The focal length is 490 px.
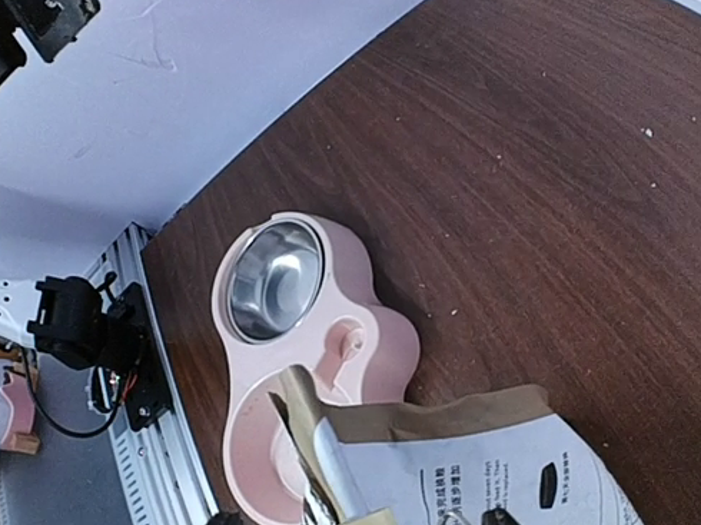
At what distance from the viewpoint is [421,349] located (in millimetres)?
388

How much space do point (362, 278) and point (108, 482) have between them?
401 millimetres

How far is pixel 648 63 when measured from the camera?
15.20 inches

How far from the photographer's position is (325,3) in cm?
58.6

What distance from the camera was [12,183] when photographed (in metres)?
0.55

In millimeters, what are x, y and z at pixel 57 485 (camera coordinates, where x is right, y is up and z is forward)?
(-406, -306, 538)

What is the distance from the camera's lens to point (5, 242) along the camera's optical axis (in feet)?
1.97

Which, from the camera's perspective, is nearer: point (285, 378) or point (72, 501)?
point (285, 378)

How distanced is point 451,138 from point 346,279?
181 mm

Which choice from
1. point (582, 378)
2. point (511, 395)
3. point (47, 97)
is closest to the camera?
point (511, 395)

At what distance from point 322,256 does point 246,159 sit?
260 mm

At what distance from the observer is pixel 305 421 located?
0.11m

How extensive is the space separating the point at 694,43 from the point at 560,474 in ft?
1.49

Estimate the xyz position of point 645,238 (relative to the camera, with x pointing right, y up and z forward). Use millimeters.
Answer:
(231, 20, 332)

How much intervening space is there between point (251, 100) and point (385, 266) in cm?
35.0

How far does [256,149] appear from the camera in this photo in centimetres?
60.6

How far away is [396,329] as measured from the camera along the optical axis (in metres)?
0.38

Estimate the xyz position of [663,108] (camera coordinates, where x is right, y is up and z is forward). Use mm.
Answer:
(283, 142, 363)

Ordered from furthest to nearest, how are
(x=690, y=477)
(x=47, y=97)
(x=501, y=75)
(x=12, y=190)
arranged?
1. (x=12, y=190)
2. (x=47, y=97)
3. (x=501, y=75)
4. (x=690, y=477)

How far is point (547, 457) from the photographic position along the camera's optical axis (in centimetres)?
15.1

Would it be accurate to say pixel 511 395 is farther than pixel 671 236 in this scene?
No

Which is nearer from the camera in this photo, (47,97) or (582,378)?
(582,378)

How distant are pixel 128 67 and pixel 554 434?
1.965 ft
